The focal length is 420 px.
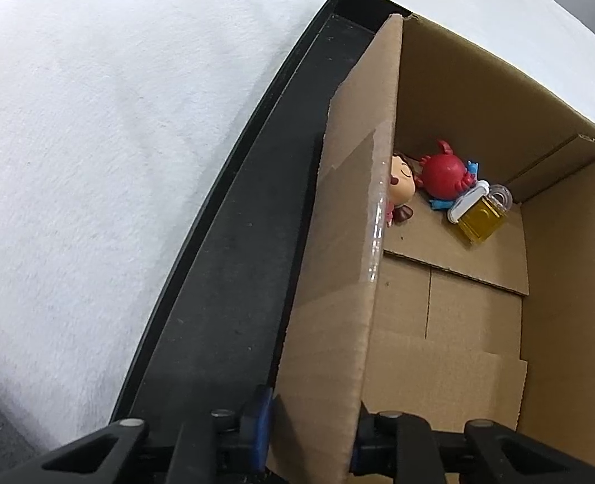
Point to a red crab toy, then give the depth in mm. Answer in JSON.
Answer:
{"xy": [444, 174], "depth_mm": 217}

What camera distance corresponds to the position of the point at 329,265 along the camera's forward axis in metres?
0.144

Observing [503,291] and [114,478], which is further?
[503,291]

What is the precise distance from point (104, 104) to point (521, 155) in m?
0.236

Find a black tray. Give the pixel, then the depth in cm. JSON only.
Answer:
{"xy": [223, 269], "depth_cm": 19.8}

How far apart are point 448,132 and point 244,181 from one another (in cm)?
11.3

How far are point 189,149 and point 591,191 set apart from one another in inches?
8.78

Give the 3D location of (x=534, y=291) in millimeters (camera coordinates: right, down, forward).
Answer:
(143, 26, 222)

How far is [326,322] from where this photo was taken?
132 millimetres

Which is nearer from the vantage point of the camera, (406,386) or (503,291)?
(406,386)

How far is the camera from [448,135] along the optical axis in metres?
0.216

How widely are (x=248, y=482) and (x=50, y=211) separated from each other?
0.159 metres

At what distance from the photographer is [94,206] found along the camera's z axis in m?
0.191

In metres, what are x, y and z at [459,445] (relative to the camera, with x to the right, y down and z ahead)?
(0.040, 0.048, 0.087)

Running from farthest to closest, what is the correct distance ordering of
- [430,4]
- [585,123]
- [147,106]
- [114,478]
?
1. [430,4]
2. [147,106]
3. [585,123]
4. [114,478]

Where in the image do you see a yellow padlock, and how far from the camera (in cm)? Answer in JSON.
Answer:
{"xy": [480, 214], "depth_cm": 22.0}

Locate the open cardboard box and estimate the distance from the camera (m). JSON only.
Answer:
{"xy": [586, 286], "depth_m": 0.181}

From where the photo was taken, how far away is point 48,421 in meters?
0.150

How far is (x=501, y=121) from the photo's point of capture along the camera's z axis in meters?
0.196

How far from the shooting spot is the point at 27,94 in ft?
0.661

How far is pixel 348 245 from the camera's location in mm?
132
